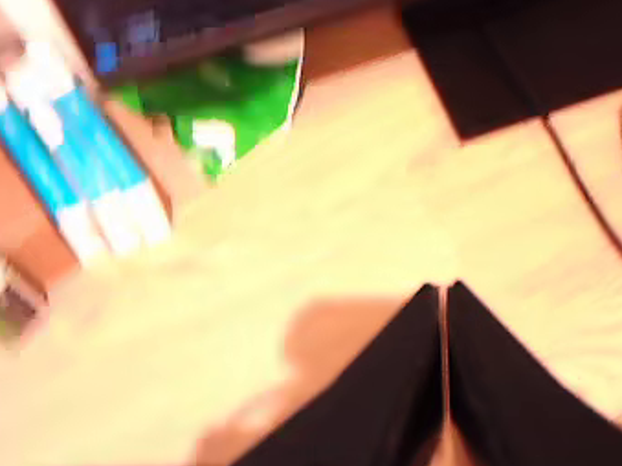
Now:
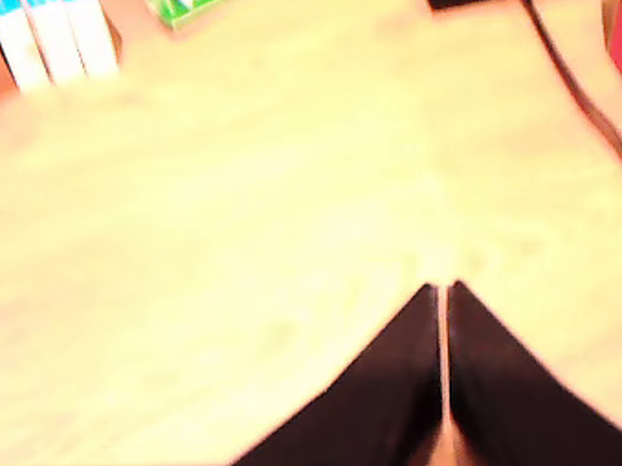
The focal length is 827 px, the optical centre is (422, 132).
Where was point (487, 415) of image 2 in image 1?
on the gripper
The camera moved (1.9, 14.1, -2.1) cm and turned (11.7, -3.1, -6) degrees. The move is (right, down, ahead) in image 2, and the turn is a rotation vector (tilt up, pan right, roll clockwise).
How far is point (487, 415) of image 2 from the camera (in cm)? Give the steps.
Same point in image 1: it moves with the camera, so can't triangulate
Depth by eye ≈ 9.1 cm
